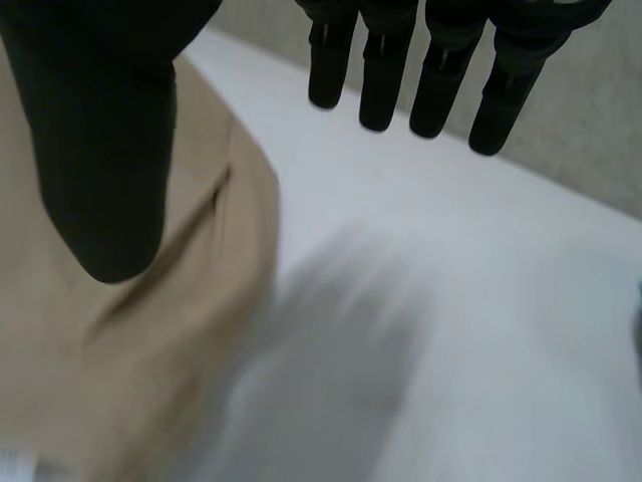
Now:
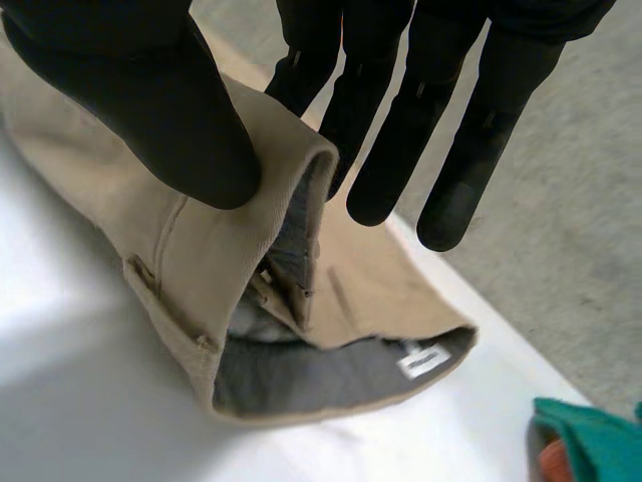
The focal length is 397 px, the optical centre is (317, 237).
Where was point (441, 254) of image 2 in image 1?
[498, 153]
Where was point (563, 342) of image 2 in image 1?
out of view
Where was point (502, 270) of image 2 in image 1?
[573, 147]
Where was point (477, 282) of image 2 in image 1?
[548, 169]
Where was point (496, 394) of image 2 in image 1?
[586, 294]
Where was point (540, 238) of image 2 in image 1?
[610, 94]
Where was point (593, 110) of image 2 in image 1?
out of view
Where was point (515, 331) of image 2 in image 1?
[608, 209]
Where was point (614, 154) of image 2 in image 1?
out of view
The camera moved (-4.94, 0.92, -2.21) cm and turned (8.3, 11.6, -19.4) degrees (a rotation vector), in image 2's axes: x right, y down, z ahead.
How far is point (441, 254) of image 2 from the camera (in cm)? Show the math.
In image 1: (498, 153)
Lens distortion: small
Corrected for the turn = (498, 153) rotated by (-8.3, -11.6, 19.4) degrees = (415, 261)
Disparity in x = 415 - 441 = -26 px
Pixels from centre = 415 - 317 = 98 px
Depth = (focal length * move right - pixels from centre * move ahead) / disparity = (397 * (-4.94) - 98 * (-2.21)) / (-26) = (-1961.18 - (-216.58)) / (-26) = -1744.6 / (-26) = 67.1 cm
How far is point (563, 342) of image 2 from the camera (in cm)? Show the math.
In image 1: out of view, so can't triangulate
Depth by eye ~ 61.0 cm
